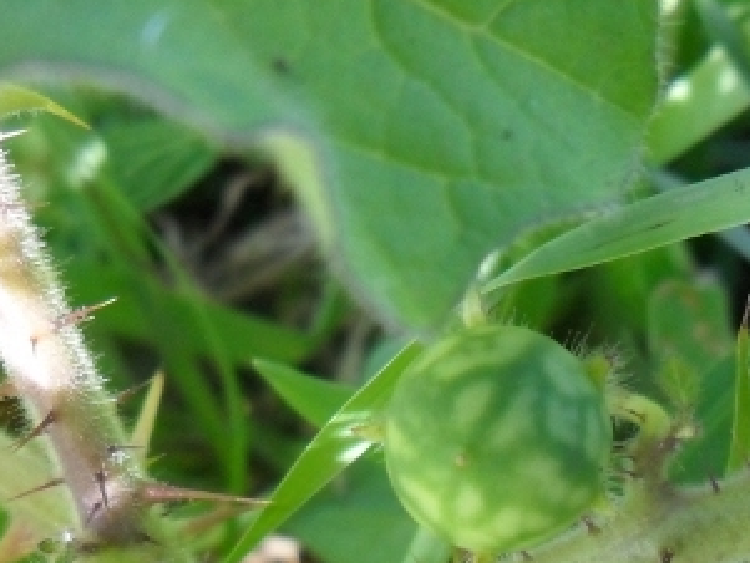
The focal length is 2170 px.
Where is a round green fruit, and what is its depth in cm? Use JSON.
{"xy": [497, 439], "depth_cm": 13.3}
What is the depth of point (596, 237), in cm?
15.6
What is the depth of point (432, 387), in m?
0.135
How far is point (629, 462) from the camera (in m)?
0.148
